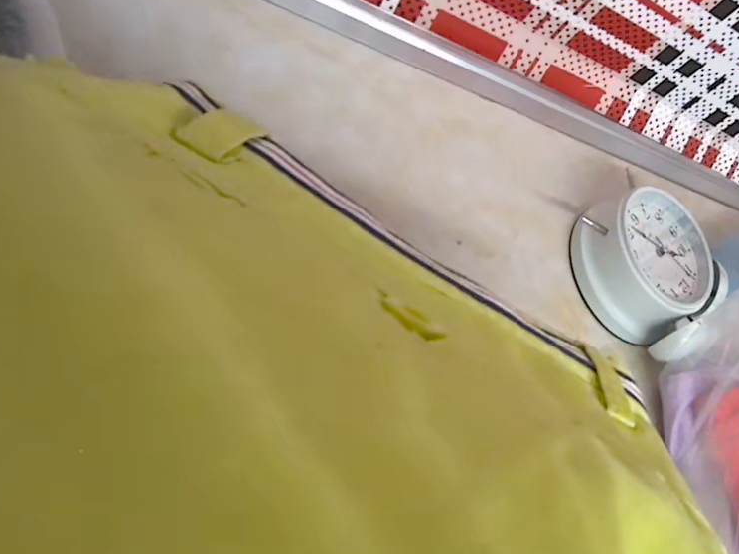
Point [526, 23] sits 55.8 centimeters from the camera.
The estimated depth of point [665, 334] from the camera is 47.5 centimeters.
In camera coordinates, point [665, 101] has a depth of 61.6 centimeters.
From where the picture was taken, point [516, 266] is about 47.6 centimeters away.
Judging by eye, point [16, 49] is 31.9 centimeters from the camera.
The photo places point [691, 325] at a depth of 45.6 centimeters.
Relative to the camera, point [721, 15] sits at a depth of 51.7 centimeters.
